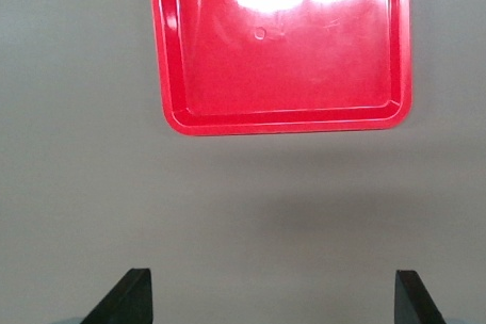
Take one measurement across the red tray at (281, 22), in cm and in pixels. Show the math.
True size ~ 33.1 cm
Opposite edges: (156, 37), (409, 20)
Size in pixels = sqrt((409 - 156)**2 + (37 - 20)**2) = 254 px
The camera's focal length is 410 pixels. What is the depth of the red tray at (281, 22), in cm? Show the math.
Distance from the camera = focal length * true size / size in pixels = 410 * 33.1 / 254 = 53.4 cm
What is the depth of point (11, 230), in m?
0.65
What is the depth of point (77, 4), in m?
0.58
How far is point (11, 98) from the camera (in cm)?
61.0
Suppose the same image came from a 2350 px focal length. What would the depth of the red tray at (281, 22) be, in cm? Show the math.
Distance from the camera = focal length * true size / size in pixels = 2350 * 33.1 / 254 = 306.2 cm
